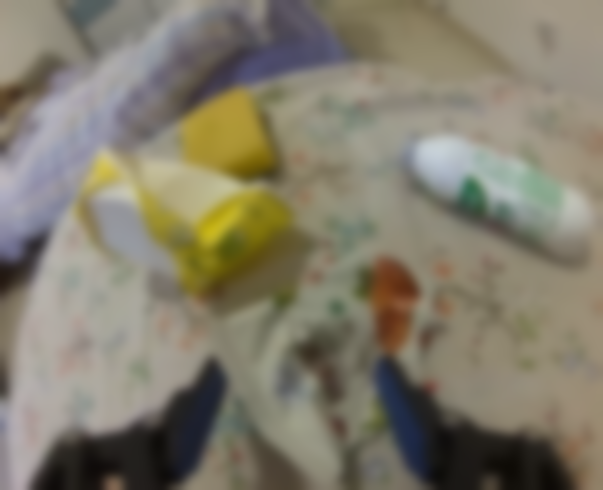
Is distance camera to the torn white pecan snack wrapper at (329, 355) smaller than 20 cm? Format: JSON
{"value": true}
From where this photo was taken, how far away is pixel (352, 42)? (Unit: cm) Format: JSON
{"value_cm": 122.9}
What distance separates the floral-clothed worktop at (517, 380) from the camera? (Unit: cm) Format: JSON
{"value_cm": 9.6}
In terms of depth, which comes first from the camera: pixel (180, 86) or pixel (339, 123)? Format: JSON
{"value": "pixel (339, 123)"}
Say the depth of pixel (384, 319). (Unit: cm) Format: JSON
{"value_cm": 11.6}
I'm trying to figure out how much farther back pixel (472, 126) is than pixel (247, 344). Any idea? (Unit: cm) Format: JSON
{"value_cm": 8.2}
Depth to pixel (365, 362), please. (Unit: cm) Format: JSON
{"value_cm": 10.6}
